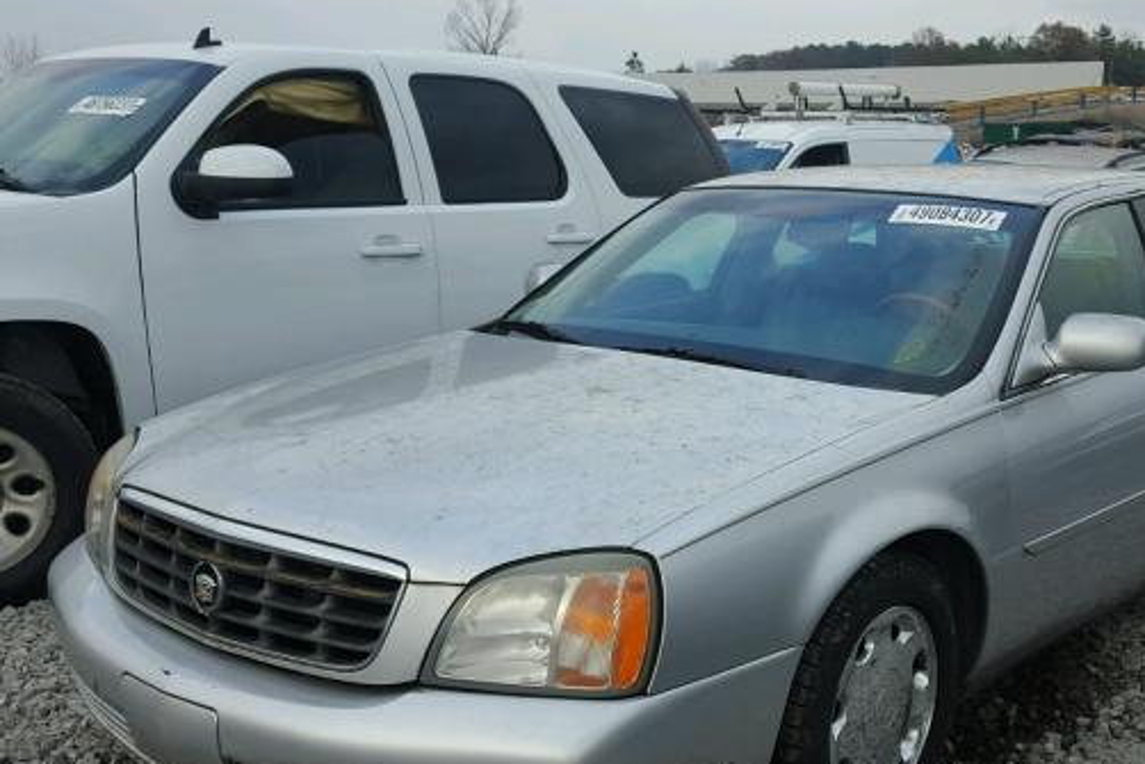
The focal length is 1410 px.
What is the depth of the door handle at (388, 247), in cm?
518.4
